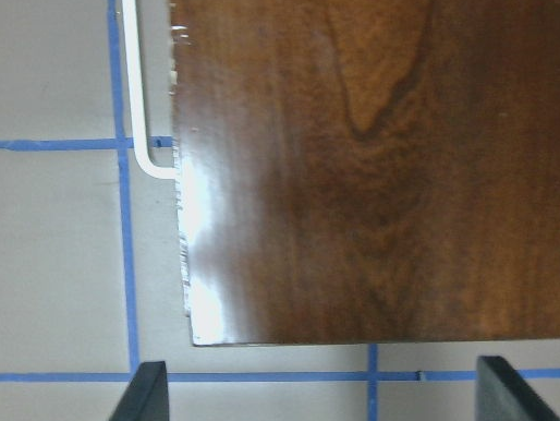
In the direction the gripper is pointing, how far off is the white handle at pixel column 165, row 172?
Approximately 7in.
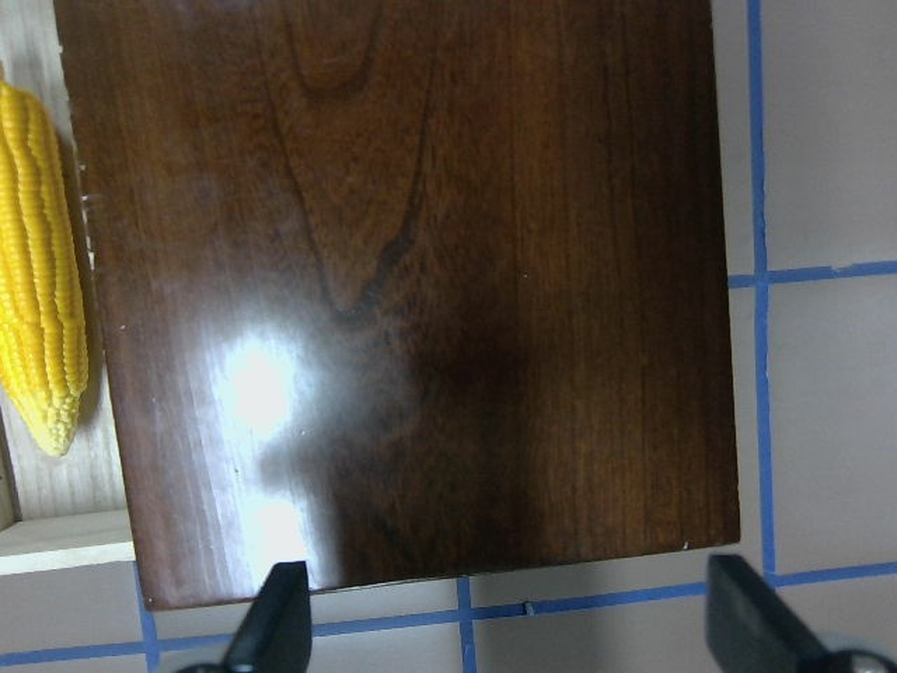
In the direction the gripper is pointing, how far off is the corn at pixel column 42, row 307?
Approximately 8in.
